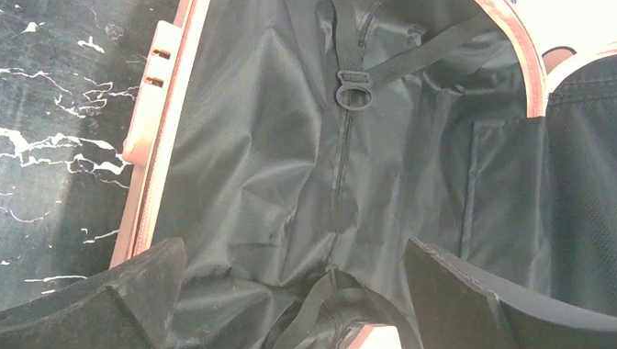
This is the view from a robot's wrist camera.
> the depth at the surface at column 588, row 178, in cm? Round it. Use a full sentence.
The distance from the camera to the surface at column 588, row 178 is 44 centimeters.
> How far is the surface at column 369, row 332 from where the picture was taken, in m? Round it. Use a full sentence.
The estimated depth of the surface at column 369, row 332 from the camera is 0.32 meters.
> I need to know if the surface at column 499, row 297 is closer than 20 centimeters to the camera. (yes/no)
yes
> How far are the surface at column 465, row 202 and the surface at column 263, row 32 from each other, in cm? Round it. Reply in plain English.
Straight-line distance, the surface at column 465, row 202 to the surface at column 263, row 32: 32 centimeters.
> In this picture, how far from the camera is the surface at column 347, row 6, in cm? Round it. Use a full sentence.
The distance from the camera to the surface at column 347, row 6 is 38 centimeters.
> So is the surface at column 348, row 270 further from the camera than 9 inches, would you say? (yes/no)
yes
